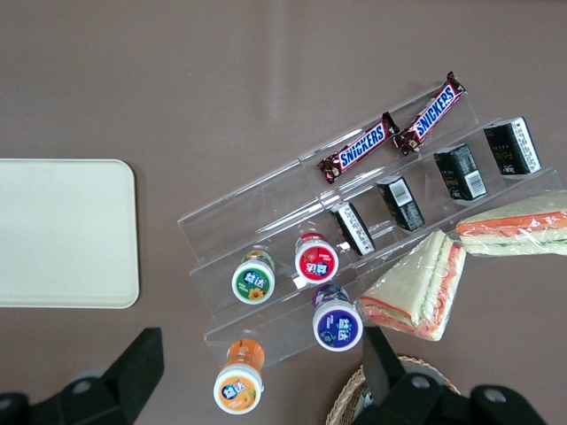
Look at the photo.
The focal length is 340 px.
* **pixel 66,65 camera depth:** 572 mm
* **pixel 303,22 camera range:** 559 mm
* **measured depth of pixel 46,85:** 577 mm
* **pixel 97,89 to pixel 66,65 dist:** 65 mm
